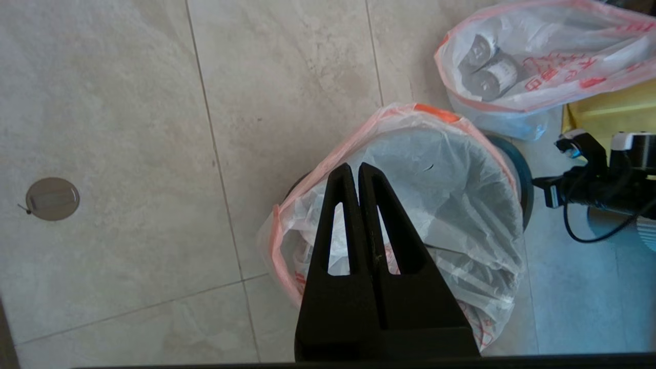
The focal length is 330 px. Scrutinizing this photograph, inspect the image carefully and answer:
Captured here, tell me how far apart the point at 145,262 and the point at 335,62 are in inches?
17.85

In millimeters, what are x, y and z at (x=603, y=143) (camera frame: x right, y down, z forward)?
(589, -98, 702)

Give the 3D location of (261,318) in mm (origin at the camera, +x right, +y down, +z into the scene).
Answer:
(-111, 214, 553)

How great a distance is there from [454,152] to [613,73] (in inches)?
14.44

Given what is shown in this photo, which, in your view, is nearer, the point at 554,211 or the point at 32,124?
the point at 32,124

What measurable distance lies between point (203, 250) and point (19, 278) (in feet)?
0.763

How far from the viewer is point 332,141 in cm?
59.1

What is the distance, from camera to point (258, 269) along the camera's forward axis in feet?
1.812

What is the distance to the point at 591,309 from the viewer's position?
808 mm

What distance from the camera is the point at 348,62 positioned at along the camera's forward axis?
1.975 feet

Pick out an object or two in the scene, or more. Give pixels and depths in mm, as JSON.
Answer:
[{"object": "floor drain", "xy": [52, 199], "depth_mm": 456}]

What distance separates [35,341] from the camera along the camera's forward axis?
45.2cm

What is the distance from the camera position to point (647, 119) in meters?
0.636

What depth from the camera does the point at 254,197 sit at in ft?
1.802

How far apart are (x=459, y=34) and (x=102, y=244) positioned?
687 mm

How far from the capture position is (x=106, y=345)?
18.98 inches

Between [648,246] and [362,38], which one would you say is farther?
[648,246]

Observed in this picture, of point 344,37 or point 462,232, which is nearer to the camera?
point 462,232
